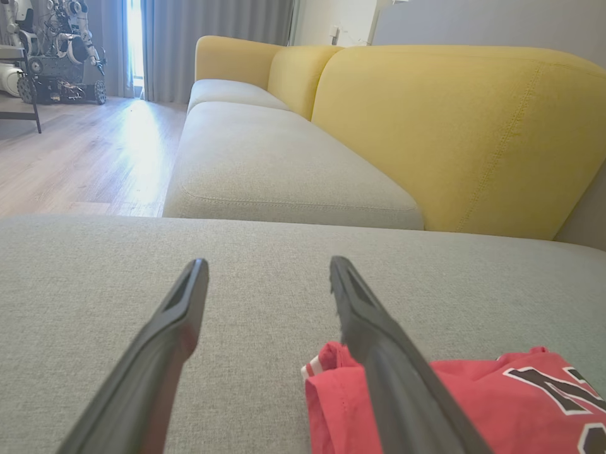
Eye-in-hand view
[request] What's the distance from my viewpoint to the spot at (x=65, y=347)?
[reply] 20 centimetres
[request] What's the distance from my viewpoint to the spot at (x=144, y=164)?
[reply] 157 centimetres
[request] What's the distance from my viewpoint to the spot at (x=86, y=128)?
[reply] 193 centimetres
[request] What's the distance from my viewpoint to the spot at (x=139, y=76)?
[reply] 314 centimetres
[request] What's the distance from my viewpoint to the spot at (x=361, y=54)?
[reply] 122 centimetres
